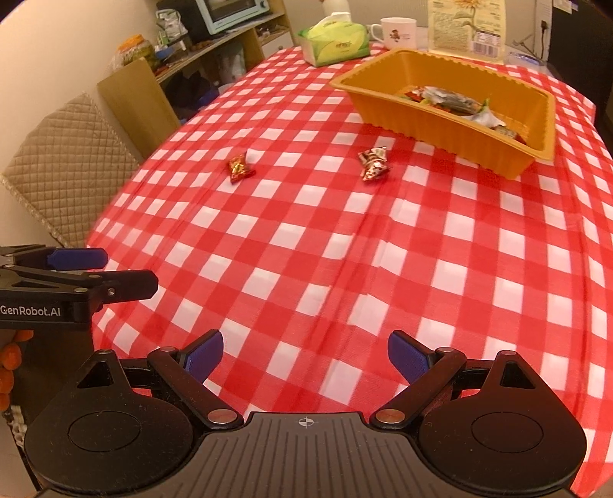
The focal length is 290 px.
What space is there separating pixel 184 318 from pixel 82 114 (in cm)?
96.8

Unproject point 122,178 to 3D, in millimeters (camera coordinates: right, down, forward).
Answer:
(-690, -325, 878)

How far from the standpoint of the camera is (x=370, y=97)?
0.959ft

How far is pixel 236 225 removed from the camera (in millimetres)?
301

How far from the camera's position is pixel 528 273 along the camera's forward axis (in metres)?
0.199

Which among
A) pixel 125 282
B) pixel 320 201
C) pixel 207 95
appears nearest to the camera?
pixel 125 282

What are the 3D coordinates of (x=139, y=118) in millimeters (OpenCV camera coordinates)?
(-657, -579, 881)

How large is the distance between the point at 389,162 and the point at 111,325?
366 millimetres

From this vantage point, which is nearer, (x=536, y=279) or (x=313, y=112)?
(x=536, y=279)

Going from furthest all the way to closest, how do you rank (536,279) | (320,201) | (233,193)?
(233,193) → (320,201) → (536,279)

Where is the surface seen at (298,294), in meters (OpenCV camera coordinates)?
(-0.007, 0.024, 0.241)

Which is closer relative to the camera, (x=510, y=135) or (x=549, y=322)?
(x=549, y=322)

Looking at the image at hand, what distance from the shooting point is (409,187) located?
0.894 ft

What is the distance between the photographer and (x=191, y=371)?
0.091 m

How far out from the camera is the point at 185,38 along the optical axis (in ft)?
2.656

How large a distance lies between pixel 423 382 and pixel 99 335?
339mm

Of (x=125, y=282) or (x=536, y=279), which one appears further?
(x=536, y=279)

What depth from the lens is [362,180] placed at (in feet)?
0.968

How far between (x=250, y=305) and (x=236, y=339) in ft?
0.108

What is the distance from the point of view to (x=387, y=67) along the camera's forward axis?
13.88 inches

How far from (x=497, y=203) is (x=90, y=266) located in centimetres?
39.2

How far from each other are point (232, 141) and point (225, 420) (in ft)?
1.378

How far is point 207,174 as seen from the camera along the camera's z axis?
1.194 ft
